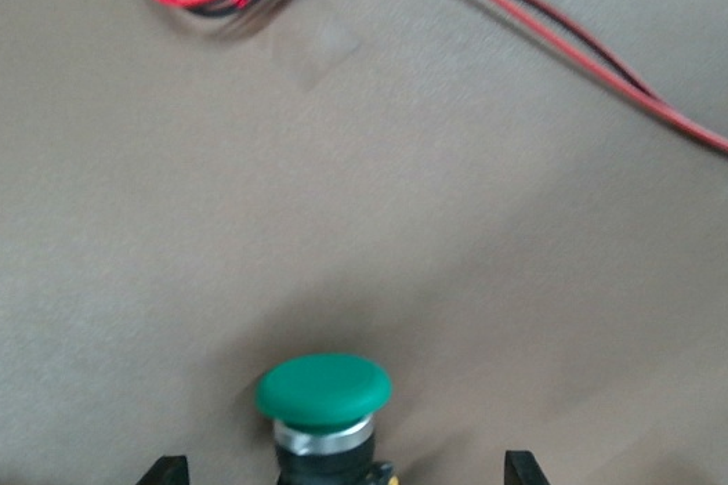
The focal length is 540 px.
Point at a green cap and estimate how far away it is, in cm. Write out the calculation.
Pixel: (319, 391)
Edges: (257, 393), (390, 393)
Span in the image = 390 - 257 = 133 px
Real span ≈ 3.9 cm
Distance = focal length · real span / span in the image = 540 · 3.9 / 133 = 15.8 cm
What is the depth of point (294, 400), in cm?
14.8
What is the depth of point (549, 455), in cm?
18.5
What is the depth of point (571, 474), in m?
0.187
